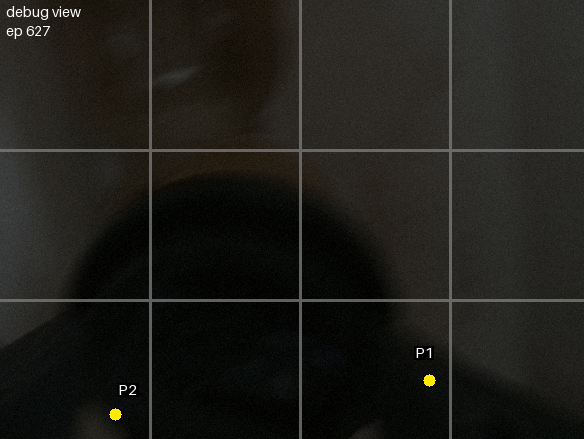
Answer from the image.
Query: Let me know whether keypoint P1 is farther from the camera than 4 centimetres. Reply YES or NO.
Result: YES
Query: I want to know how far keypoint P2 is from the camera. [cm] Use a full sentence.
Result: The camera is separated from keypoint P2 by 14.7 centimetres.
